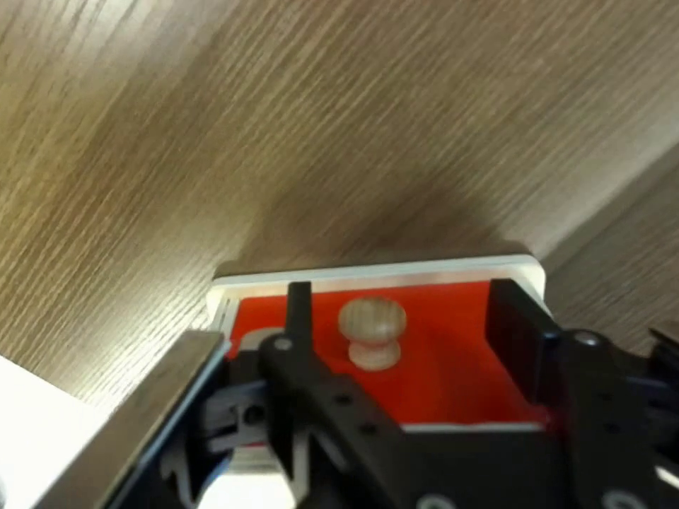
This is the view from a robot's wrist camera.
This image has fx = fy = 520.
Point (266,144) to point (27,46), how far? Report lengths in inches.

approx. 3.7 inches

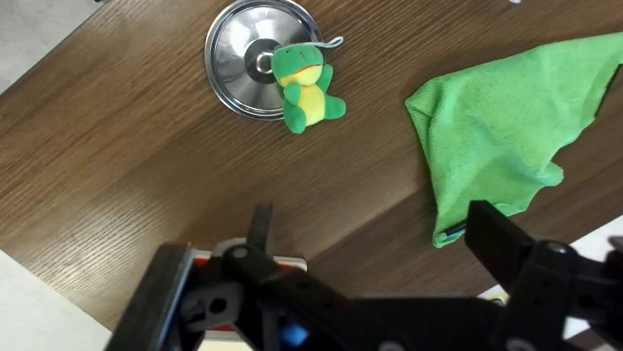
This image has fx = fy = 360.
Point (439,146) to point (41,265), how far? Report lengths in inches.

approx. 15.2 inches

